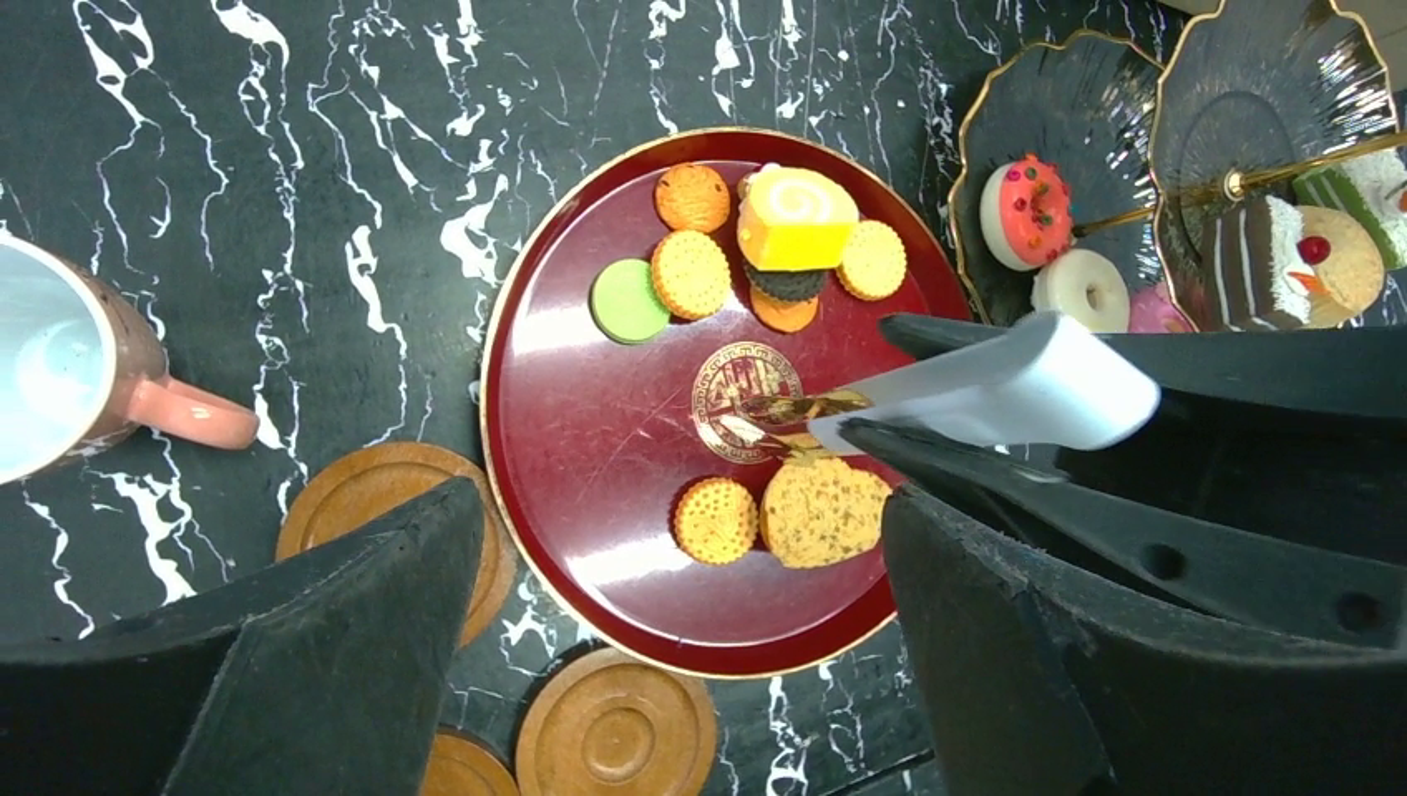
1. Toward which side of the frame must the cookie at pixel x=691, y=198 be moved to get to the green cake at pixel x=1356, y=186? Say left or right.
Right.
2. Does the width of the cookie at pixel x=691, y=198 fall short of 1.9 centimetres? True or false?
False.
